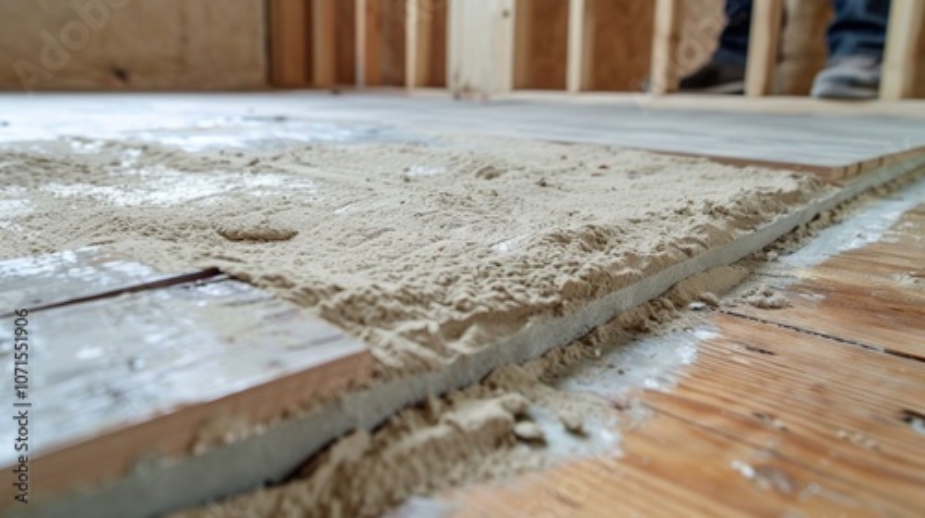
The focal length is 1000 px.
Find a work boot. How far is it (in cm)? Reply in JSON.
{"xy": [850, 78], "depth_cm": 288.8}
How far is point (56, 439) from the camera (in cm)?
113.4
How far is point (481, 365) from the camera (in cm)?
127.7
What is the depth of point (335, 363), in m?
1.206
